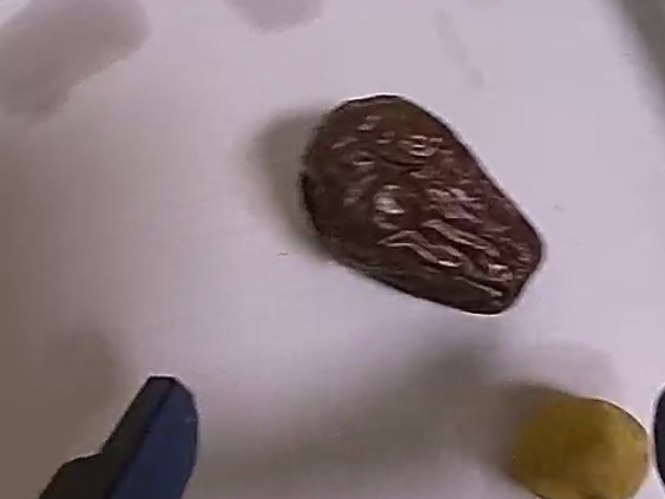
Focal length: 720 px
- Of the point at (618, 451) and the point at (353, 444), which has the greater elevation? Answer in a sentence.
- The point at (618, 451) is higher.
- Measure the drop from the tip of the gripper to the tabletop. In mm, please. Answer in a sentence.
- I'd estimate 29 millimetres.
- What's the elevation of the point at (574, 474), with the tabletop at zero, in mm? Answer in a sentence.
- It's 19 millimetres up.
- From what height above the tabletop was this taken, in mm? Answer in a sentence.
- The camera is at 163 millimetres.
